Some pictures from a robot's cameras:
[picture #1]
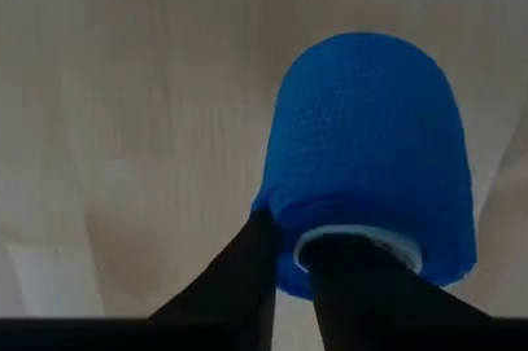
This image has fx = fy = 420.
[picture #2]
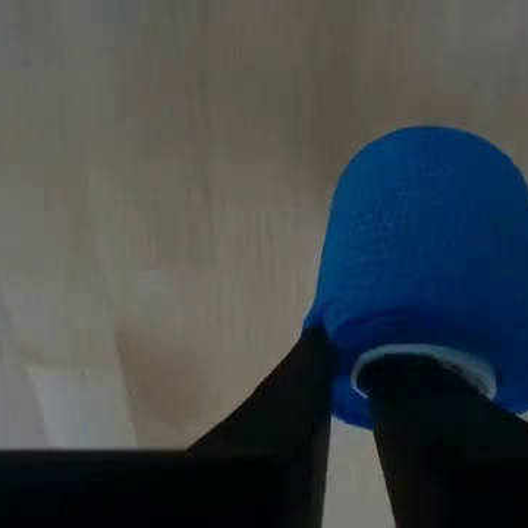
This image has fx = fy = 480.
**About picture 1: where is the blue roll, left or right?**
Right

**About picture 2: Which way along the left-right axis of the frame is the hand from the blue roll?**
Left

